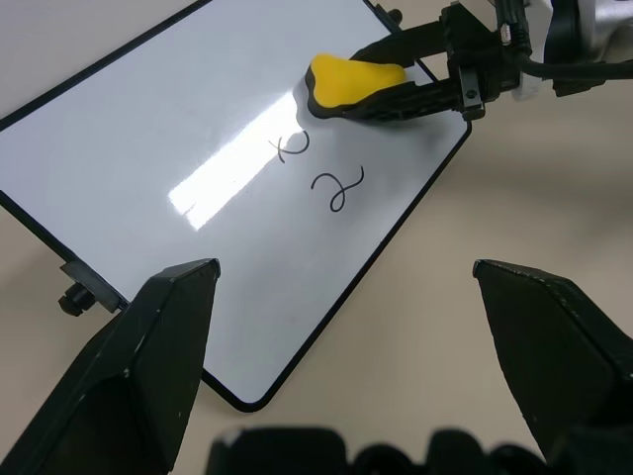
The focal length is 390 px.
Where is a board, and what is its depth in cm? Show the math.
Pixel: (185, 152)
Endpoints: (128, 50), (368, 266)
Size in the image = √((368 − 128)² + (266 − 50)²) = 323 px
True size ≈ 18.6 cm
Depth = focal length × true size ÷ size in the image = 390 × 18.6 ÷ 323 = 22.5 cm
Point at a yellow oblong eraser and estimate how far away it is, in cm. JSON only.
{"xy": [343, 81], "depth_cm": 25.0}
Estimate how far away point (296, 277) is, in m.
0.23
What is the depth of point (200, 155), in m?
0.22
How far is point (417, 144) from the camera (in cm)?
28.1
